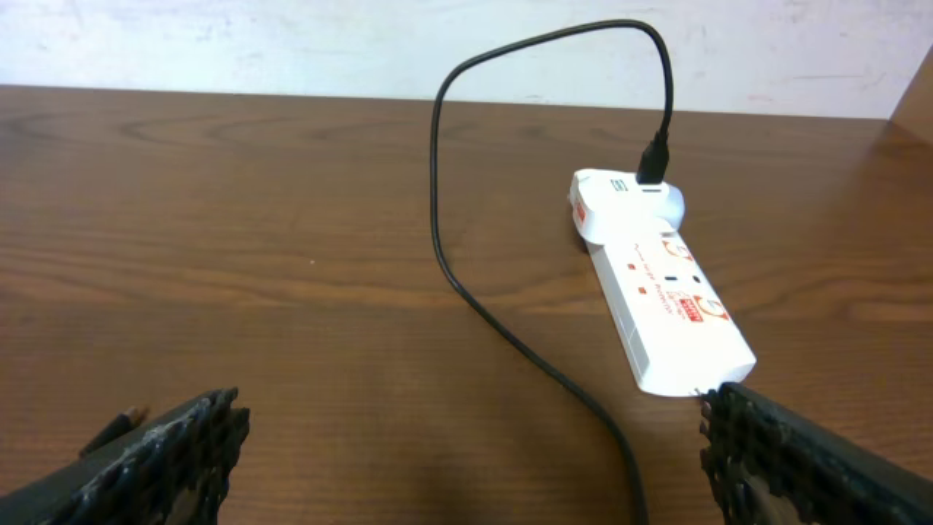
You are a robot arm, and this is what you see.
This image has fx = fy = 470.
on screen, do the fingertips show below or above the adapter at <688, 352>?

Below.

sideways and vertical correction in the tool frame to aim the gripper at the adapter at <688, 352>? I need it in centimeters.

Right by 11.4cm, then down by 7.0cm.

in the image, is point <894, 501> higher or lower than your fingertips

Lower.

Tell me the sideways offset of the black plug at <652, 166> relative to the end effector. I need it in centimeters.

Right by 12.2cm.

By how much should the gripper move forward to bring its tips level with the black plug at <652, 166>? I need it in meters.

Approximately 0.234m.

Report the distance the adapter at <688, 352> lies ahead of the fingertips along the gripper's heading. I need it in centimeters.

Approximately 12.6cm.

